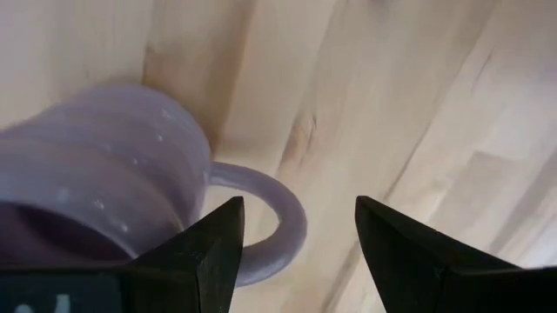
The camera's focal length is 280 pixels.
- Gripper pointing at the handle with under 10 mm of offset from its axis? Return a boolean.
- false
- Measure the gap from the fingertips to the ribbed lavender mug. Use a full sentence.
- Measured at the fingertips, my distance to the ribbed lavender mug is 70 mm.
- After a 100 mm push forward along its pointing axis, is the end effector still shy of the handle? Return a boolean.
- false
